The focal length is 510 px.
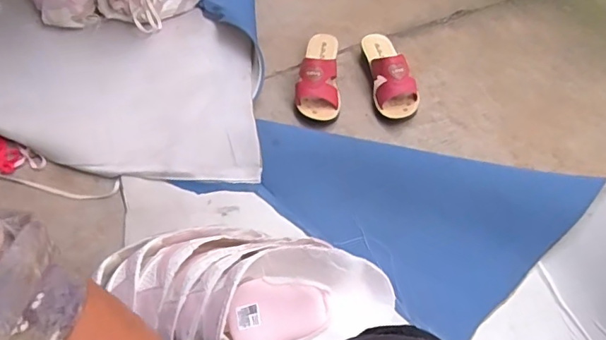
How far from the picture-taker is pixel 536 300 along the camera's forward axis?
2.605ft

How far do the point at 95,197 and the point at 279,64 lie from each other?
0.46 m

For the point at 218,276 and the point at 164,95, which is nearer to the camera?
the point at 218,276

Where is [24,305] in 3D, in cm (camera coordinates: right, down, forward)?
(-13.0, 6.3, 23.9)

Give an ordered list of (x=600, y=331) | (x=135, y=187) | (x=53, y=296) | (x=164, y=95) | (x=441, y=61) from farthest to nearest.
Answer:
1. (x=441, y=61)
2. (x=164, y=95)
3. (x=135, y=187)
4. (x=600, y=331)
5. (x=53, y=296)

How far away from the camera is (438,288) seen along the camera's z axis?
793 millimetres

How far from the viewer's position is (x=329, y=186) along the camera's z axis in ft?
2.87

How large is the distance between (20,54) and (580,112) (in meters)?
1.17

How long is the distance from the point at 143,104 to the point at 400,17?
61.5 centimetres

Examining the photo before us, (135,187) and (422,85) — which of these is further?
(422,85)

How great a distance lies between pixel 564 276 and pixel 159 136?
2.407ft

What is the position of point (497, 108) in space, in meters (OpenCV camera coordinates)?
(0.388, -0.122, 1.024)

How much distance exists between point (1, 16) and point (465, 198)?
1078 mm

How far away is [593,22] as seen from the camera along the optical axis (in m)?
1.22

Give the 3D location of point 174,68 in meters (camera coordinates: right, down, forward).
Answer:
(-0.263, -0.209, 1.053)

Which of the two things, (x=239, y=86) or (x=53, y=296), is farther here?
(x=239, y=86)

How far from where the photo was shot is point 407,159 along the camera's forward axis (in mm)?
843

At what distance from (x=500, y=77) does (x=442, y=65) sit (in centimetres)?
12.2

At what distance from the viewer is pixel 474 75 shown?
1.08 metres

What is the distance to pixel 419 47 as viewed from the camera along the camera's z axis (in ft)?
3.72

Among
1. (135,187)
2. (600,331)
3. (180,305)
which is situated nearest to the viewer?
(180,305)

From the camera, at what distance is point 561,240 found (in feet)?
2.71

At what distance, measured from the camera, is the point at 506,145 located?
0.97 m
